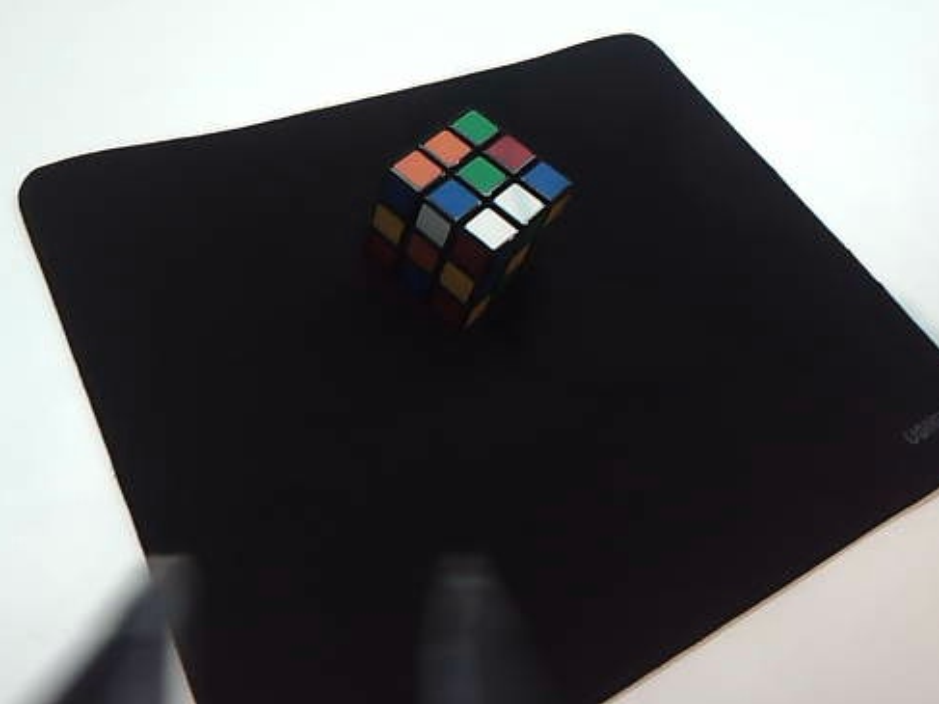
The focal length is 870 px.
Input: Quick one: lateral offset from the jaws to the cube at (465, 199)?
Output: 0.033 m right
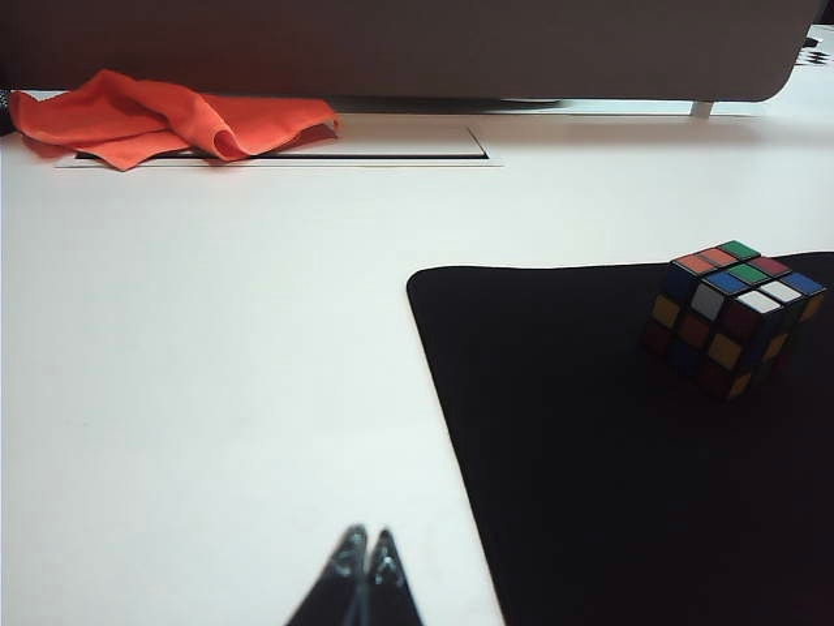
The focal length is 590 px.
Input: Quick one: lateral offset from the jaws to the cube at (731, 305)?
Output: 0.157 m right
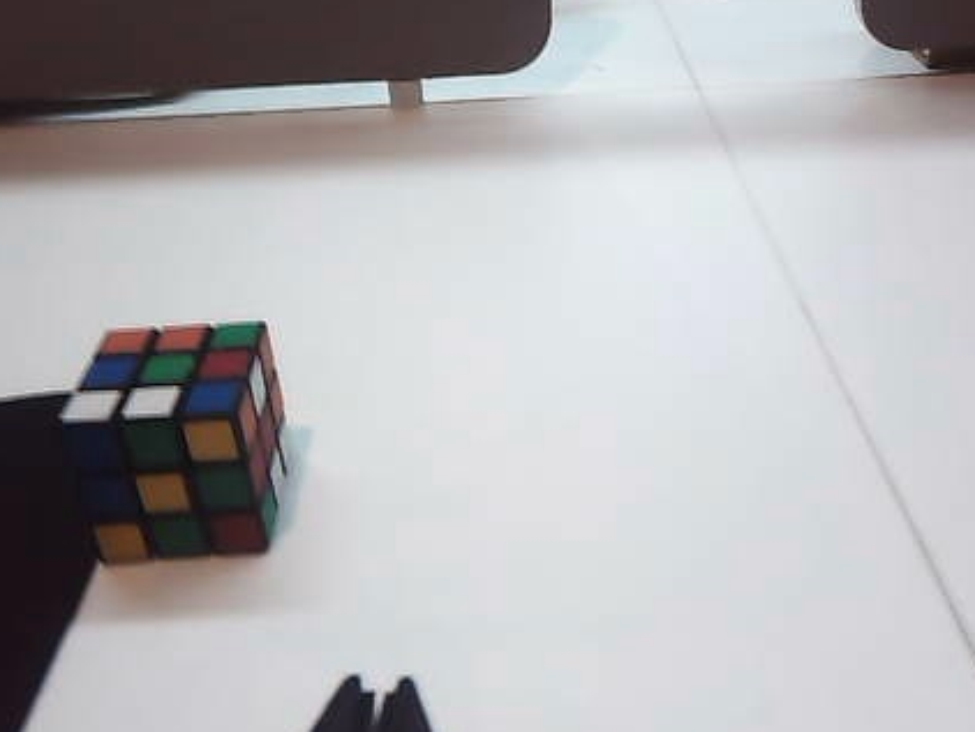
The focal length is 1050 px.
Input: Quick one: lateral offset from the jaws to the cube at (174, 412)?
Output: 0.090 m left
